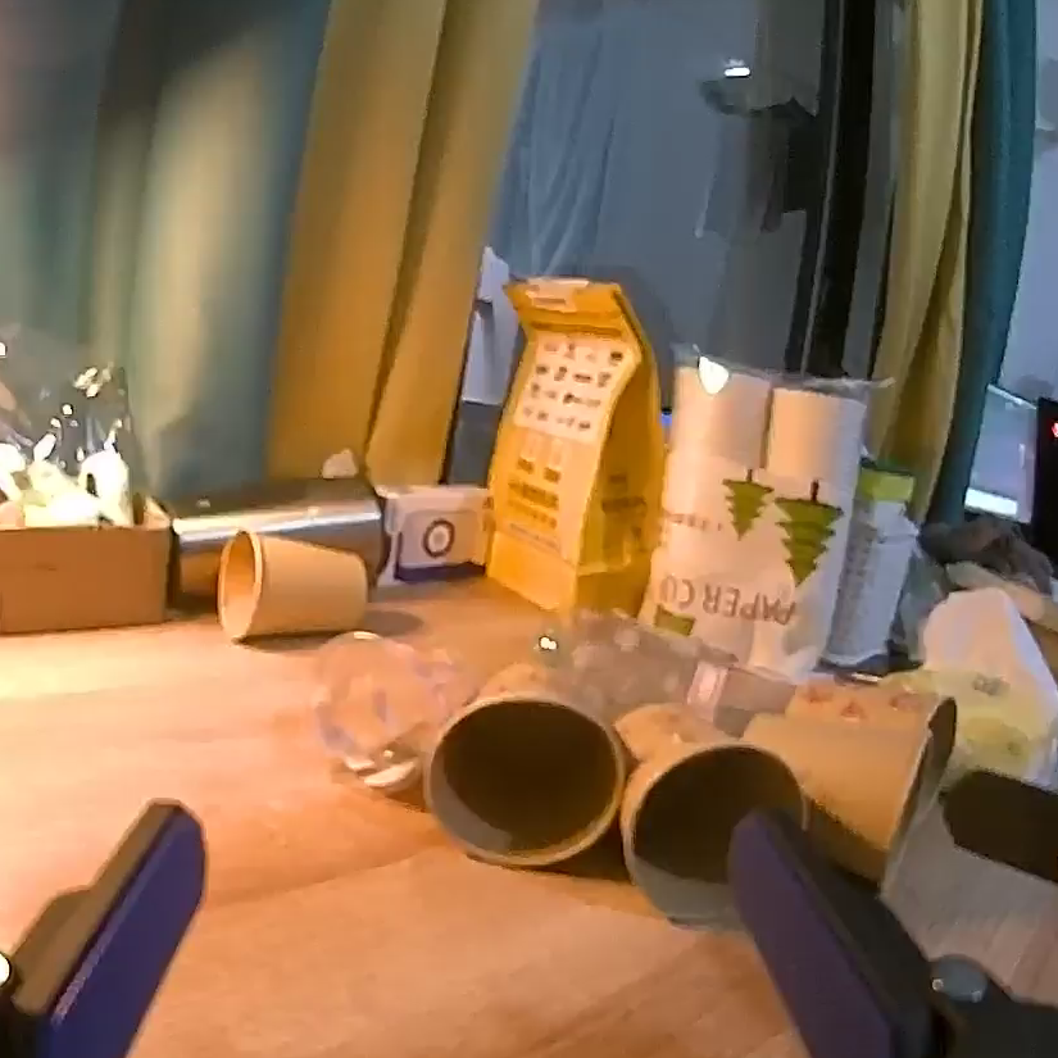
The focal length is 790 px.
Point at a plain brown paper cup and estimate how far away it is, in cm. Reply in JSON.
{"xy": [277, 584], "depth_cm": 46.5}
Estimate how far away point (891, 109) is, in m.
1.09
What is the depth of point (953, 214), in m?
1.05
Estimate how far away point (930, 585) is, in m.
0.62
